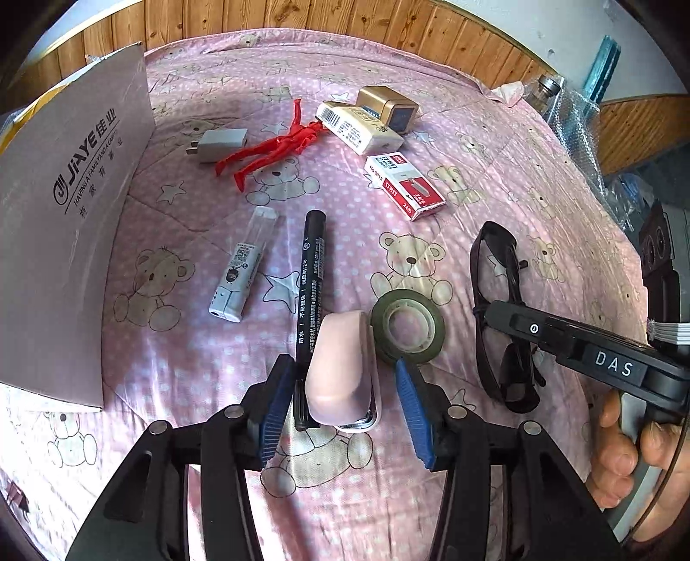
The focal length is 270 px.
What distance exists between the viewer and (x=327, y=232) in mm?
181

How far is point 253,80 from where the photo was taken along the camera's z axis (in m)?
0.28

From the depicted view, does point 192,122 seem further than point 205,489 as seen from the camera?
Yes

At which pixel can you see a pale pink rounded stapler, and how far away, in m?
(340, 367), 0.102 m

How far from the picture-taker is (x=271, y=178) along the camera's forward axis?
19.5 cm

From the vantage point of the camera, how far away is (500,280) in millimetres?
195

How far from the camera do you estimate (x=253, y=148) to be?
0.19 m

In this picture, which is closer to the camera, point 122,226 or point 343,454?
point 343,454

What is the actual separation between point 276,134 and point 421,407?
0.855 ft

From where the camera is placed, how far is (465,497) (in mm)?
42

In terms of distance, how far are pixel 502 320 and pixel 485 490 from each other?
12.7 cm

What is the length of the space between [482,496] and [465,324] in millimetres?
139

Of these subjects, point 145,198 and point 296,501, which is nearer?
point 296,501

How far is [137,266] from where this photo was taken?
0.14 metres

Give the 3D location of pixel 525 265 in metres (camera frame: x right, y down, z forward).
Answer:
(0.172, -0.026, 0.210)

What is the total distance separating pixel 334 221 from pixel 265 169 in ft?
0.26

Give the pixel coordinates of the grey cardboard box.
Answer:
(64, 225)

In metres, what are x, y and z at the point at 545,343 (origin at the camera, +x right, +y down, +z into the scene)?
(0.108, 0.027, 0.111)

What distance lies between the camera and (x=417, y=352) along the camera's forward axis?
0.484 ft
